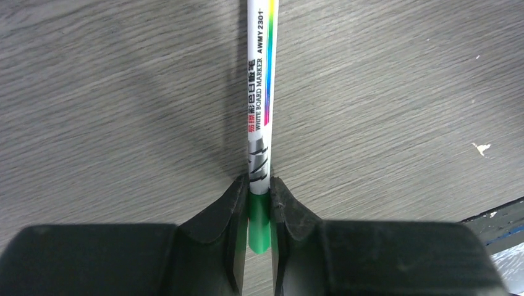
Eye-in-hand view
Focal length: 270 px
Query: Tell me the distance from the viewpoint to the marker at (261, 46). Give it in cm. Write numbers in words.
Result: Ten centimetres.
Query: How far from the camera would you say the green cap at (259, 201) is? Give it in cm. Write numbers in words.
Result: Thirteen centimetres.
